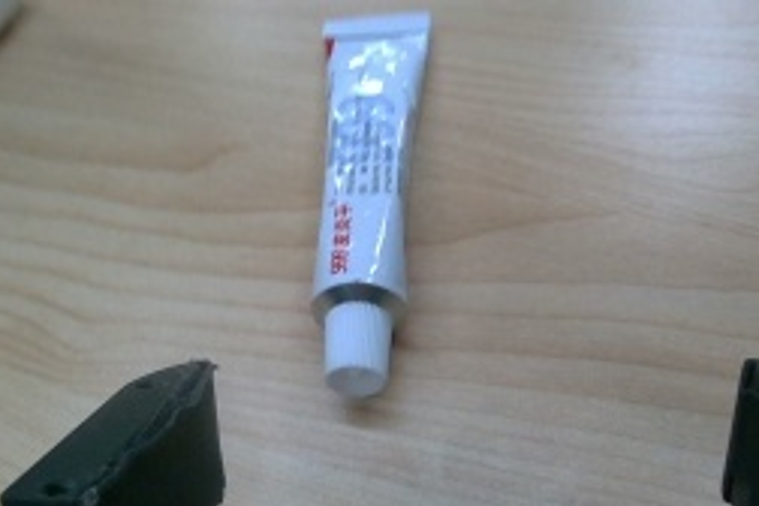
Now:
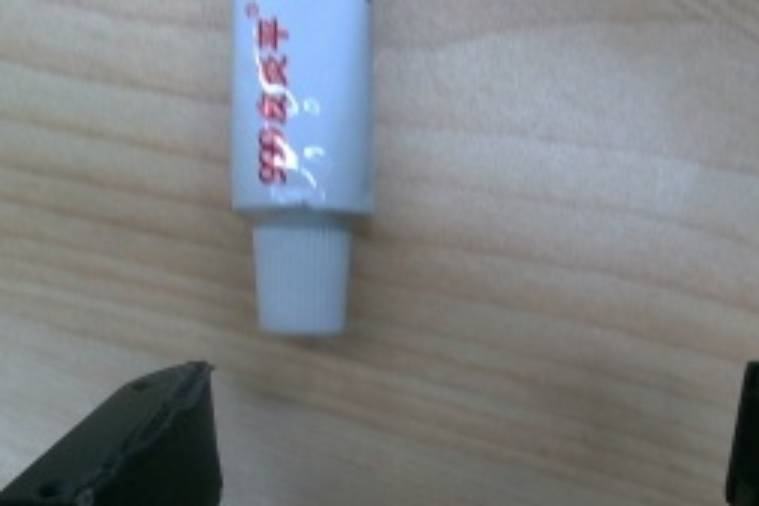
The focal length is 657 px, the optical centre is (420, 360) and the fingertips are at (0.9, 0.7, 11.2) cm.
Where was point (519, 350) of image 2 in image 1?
[533, 419]
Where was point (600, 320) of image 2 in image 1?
[596, 392]
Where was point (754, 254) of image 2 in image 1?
[711, 338]
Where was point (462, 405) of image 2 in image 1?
[490, 465]
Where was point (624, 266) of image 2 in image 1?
[607, 354]
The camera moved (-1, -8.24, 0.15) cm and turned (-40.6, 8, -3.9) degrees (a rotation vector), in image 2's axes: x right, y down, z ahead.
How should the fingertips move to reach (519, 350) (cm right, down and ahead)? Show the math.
Same point in image 1: (533, 419)
Lens distortion: small
Corrected for the turn = (533, 419) rotated by (40.6, -8, 3.9) degrees = (464, -98)
Shift in y = -98 − 350 = -448 px
Pixels from centre = -98 − 360 = -458 px
Depth = (focal length × move down − pixels from centre × move ahead) ÷ shift = (657 × (-8.24) − (-458) × 0.15) ÷ (-448) = (-5413.68 − (-68.7)) ÷ (-448) = -5344.98 ÷ (-448) = 11.9 cm
Right of the camera = (x − centre x) × depth ÷ focal length = (519 − 420) × 11.9 ÷ 657 = 1.8 cm
Down from the camera = (y − centre y) × depth ÷ focal length = (350 − 360) × 11.9 ÷ 657 = -0.2 cm
Offset = (right, down, depth) − fingertips = (1.8, -0.2, 11.9) − (0.9, 0.7, 11.2) = (0.9, -0.9, 0.7) cm
Between the fingers? maybe
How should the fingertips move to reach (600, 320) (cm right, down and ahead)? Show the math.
Same point in image 1: (596, 392)
Lens distortion: small
Corrected for the turn = (596, 392) rotated by (40.6, -8, 3.9) degrees = (544, -129)
Shift in y = -129 − 320 = -449 px
Pixels from centre = -129 − 360 = -489 px
Depth = (focal length × move down − pixels from centre × move ahead) ÷ shift = (657 × (-8.24) − (-489) × 0.15) ÷ (-449) = (-5413.68 − (-73.35)) ÷ (-449) = -5340.33 ÷ (-449) = 11.9 cm
Right of the camera = (x − centre x) × depth ÷ focal length = (600 − 420) × 11.9 ÷ 657 = 3.3 cm
Down from the camera = (y − centre y) × depth ÷ focal length = (320 − 360) × 11.9 ÷ 657 = -0.7 cm
Offset = (right, down, depth) − fingertips = (3.3, -0.7, 11.9) − (0.9, 0.7, 11.2) = (2.4, -1.4, 0.7) cm
Between the fingers? maybe
